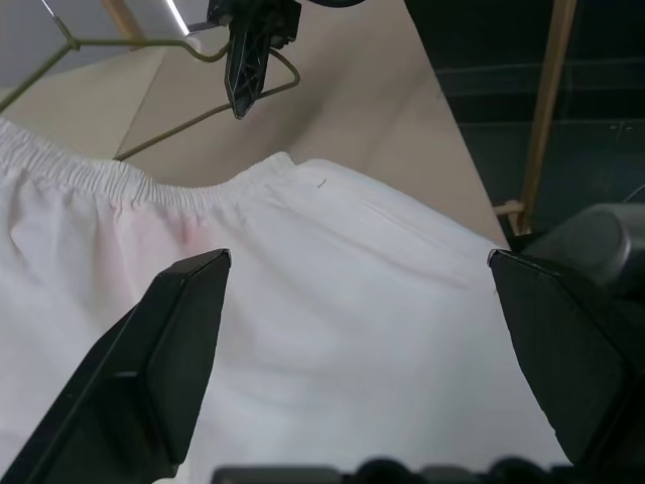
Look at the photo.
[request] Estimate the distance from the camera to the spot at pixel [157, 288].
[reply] 3.0 inches
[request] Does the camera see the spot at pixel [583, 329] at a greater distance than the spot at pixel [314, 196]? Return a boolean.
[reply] false
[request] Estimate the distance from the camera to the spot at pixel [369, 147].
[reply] 14.1 inches
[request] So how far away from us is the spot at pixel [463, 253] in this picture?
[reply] 10.0 inches
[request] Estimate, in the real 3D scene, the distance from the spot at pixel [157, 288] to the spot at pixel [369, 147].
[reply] 12.1 inches
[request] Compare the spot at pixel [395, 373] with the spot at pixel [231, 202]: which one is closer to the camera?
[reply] the spot at pixel [395, 373]
